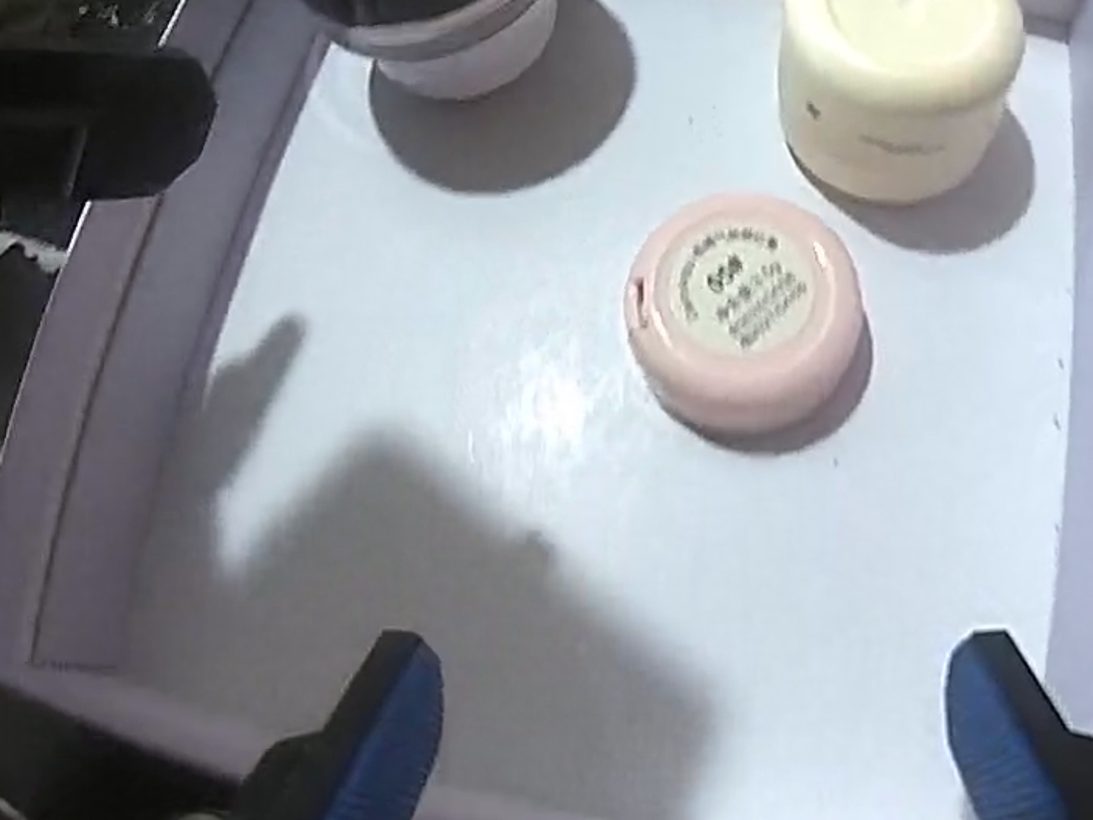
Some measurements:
Input: Should someone behind the camera, looking the same way, grab the cream jar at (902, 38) with their left or right hand if they want to reach across their body?
Output: Left
Input: If the image centre were the origin and the x-axis pointed right, would the round pale-pink compact's x value be positive or negative?
Output: Positive
